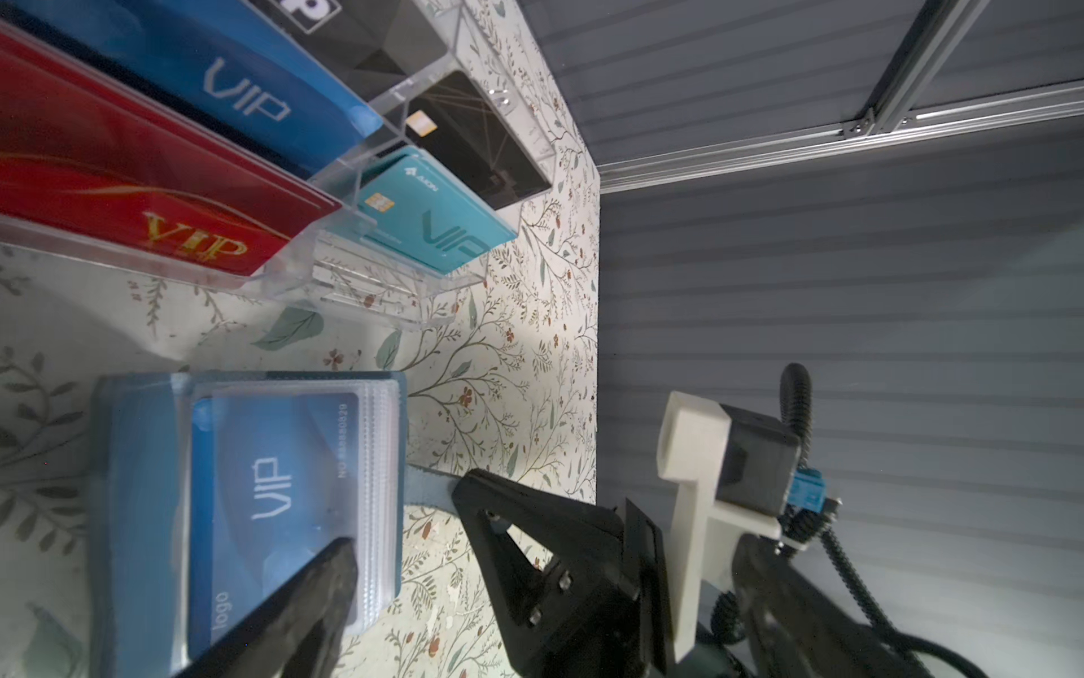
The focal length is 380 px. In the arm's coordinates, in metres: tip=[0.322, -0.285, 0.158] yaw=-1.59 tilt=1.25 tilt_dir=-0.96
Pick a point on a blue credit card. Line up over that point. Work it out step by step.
Blue credit card: pixel (270, 499)
Spot straight below the gripper: (252, 510)
Error right in the image ≈ 0.005 m
Error up in the image ≈ 0.002 m
Image right, in the arm's axes = (cos(yaw), sin(yaw)) = (cos(-1.59), sin(-1.59)) = (-0.019, -1.000)
Image up, in the arm's axes = (-sin(yaw), cos(yaw)) = (1.000, -0.019)
Move = error right * image right + error up * image up = 0.005 * (-0.019, -1.000) + 0.002 * (1.000, -0.019) = (0.002, -0.005) m
Target = tip + move = (0.322, -0.285) + (0.002, -0.005) = (0.324, -0.290) m
Length of the move = sqrt(0.002^2 + (-0.005)^2) = 0.005 m
Lined up before moving (within 0.02 m)? 0.005 < 0.02, so yes
